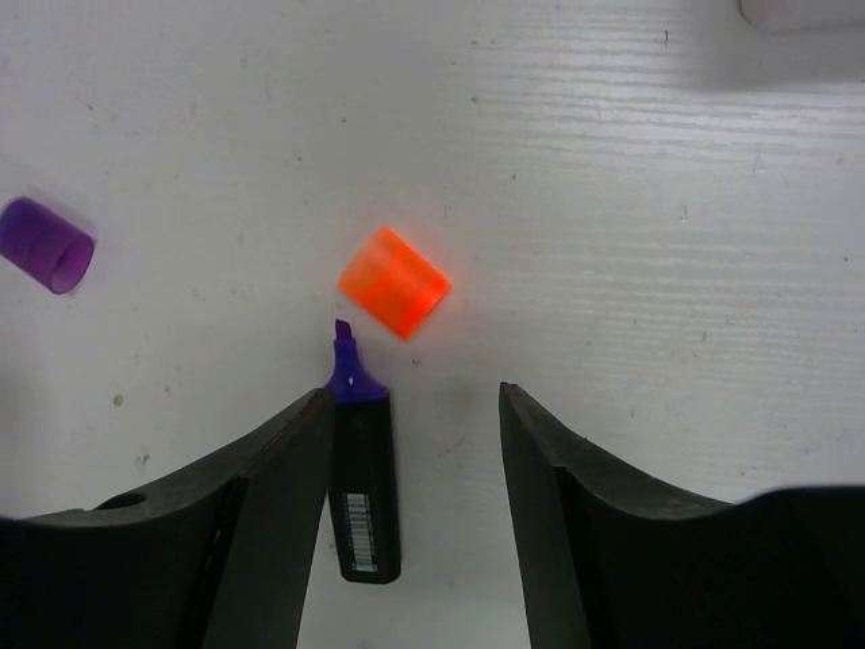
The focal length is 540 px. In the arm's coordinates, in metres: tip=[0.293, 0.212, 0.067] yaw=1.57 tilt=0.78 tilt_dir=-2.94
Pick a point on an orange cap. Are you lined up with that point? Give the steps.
Orange cap: pixel (388, 277)
Spot straight below the gripper: (445, 368)
Gap right in the image ~ -0.016 m
Gap up in the image ~ 0.033 m
Image right, in the arm's axes = (cos(yaw), sin(yaw)) = (cos(1.57), sin(1.57)) = (0.001, 1.000)
Image up, in the arm's axes = (-sin(yaw), cos(yaw)) = (-1.000, 0.001)
Move = gap right * image right + gap up * image up = -0.016 * (0.001, 1.000) + 0.033 * (-1.000, 0.001) = (-0.033, -0.016) m
Target = tip + move = (0.293, 0.212) + (-0.033, -0.016) = (0.260, 0.196) m
Length of the move = sqrt((-0.033)**2 + (-0.016)**2) = 0.037 m
Lined up (within 0.02 m)? 0.037 >= 0.02, so no
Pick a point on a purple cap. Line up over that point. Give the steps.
Purple cap: pixel (43, 244)
Spot straight below the gripper: (445, 368)
Gap right in the image ~ -0.149 m
Gap up in the image ~ 0.047 m
Image right, in the arm's axes = (cos(yaw), sin(yaw)) = (cos(1.57), sin(1.57)) = (0.001, 1.000)
Image up, in the arm's axes = (-sin(yaw), cos(yaw)) = (-1.000, 0.001)
Move = gap right * image right + gap up * image up = -0.149 * (0.001, 1.000) + 0.047 * (-1.000, 0.001) = (-0.047, -0.149) m
Target = tip + move = (0.293, 0.212) + (-0.047, -0.149) = (0.246, 0.063) m
Length of the move = sqrt((-0.047)**2 + (-0.149)**2) = 0.156 m
Already lined up (within 0.02 m)? 0.156 >= 0.02, so no
